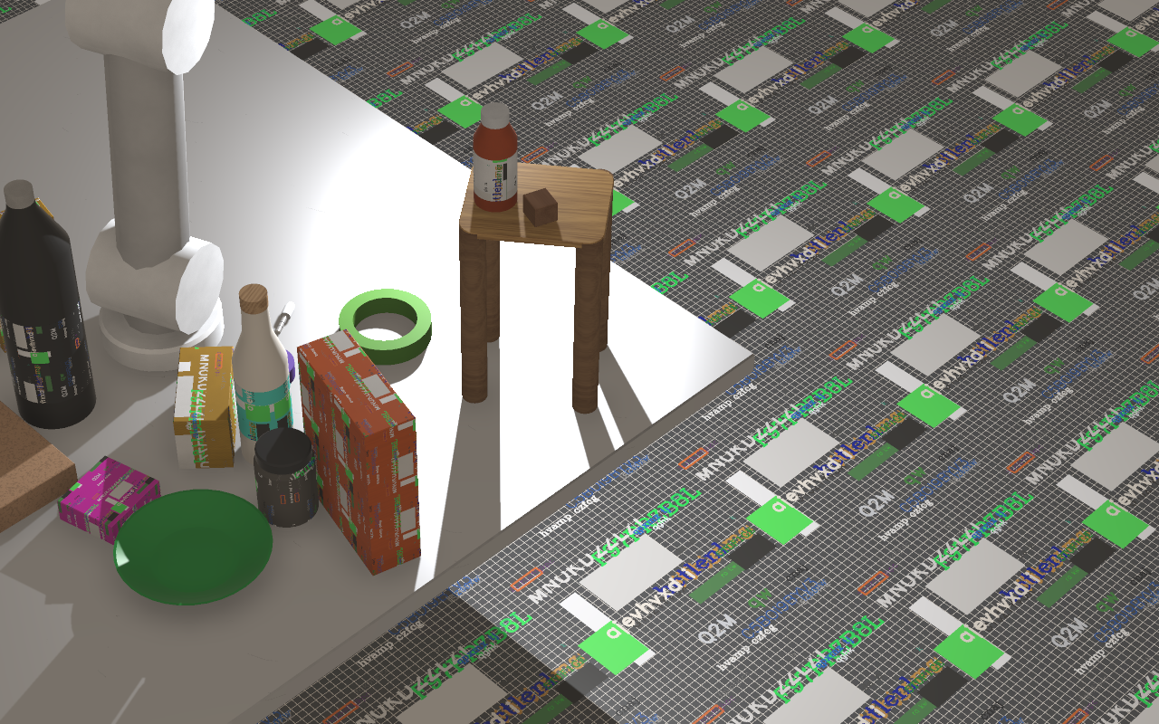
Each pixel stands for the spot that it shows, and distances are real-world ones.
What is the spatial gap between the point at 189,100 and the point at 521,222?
753 mm

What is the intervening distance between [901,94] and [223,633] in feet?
7.303

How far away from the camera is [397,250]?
286.1cm

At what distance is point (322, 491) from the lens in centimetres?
252.0

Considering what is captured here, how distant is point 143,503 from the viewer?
2.510m

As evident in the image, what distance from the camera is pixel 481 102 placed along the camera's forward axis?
165.90 inches

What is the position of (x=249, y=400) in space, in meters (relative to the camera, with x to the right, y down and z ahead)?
(-0.357, 0.042, 2.513)

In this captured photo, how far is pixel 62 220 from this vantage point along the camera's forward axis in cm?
289.0

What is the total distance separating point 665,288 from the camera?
3.846m

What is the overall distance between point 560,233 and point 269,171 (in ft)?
2.015

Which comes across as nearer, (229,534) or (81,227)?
(229,534)

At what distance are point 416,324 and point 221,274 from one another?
234 mm

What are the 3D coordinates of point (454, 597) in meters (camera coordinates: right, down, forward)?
(-0.179, 0.339, 3.336)

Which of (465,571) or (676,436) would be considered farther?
(676,436)

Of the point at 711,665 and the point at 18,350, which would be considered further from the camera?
the point at 711,665

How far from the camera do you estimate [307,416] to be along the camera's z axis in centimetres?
247.4

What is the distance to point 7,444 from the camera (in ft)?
8.365
